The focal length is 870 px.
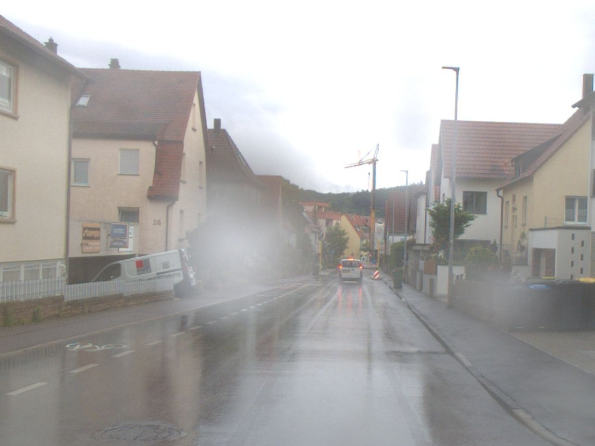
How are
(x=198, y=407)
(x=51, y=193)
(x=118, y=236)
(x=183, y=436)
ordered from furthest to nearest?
(x=118, y=236), (x=51, y=193), (x=198, y=407), (x=183, y=436)

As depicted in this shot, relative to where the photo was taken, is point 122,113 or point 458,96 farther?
point 122,113

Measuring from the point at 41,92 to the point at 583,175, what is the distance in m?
25.1

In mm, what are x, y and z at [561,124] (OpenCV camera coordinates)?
(15287, -5443, 49568)

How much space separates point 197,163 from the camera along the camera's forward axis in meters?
48.4

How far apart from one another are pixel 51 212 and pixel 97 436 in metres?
21.4

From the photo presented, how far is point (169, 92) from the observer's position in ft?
151

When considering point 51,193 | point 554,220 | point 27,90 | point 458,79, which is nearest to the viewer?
point 27,90

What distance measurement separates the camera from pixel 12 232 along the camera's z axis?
24790mm

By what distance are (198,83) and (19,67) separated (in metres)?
22.1

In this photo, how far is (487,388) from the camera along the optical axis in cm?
1060

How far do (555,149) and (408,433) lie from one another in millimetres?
34597

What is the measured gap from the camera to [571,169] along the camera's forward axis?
40.2 meters

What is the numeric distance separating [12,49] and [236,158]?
43487 millimetres

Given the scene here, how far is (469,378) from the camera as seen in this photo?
1174cm

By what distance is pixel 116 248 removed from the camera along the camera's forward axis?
3473 cm

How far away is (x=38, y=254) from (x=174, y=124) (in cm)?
1848

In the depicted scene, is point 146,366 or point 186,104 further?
point 186,104

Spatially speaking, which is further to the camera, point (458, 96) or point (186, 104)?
point (186, 104)

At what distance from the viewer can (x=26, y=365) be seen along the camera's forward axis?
18.5m

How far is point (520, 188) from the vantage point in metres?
44.2

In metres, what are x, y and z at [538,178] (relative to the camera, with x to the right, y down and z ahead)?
(11.33, -1.99, 40.29)

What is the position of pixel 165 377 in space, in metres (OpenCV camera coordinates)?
(-6.42, 7.16, 42.43)
